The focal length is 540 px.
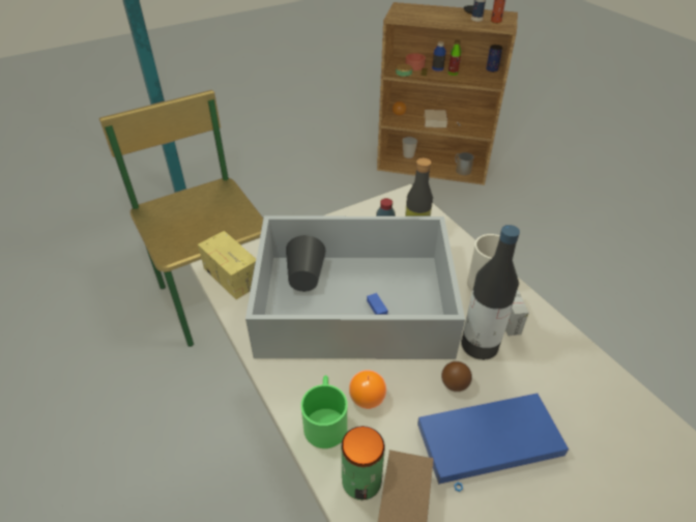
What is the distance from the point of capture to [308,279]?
45.12 inches

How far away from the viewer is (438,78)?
108.04 inches

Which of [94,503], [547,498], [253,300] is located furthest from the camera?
[94,503]

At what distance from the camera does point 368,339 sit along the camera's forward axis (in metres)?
1.021

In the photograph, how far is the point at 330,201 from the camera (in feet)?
9.620

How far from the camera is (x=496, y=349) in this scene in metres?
1.051

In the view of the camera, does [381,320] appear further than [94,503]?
No

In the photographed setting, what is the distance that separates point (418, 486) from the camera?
81.7 cm

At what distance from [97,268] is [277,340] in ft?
6.087

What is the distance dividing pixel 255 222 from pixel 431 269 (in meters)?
1.012

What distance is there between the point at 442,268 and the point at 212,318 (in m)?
1.429

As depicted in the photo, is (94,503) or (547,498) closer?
(547,498)

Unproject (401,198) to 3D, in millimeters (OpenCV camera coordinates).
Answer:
(143, -168, 1448)

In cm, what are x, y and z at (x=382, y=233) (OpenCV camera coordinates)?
(7.8, -6.2, 122.0)

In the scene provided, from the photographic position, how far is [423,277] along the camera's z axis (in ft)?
4.022

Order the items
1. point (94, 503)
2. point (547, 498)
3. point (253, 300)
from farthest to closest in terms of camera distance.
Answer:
1. point (94, 503)
2. point (253, 300)
3. point (547, 498)

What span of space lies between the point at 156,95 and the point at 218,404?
147.5 cm

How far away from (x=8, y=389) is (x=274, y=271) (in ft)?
4.849

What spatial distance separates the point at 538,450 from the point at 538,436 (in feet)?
0.082

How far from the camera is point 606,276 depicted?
251.4 cm

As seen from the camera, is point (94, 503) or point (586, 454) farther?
point (94, 503)

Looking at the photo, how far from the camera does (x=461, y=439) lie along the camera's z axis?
912 millimetres

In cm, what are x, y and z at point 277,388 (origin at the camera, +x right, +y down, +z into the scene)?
(-13.4, 24.1, 101.4)
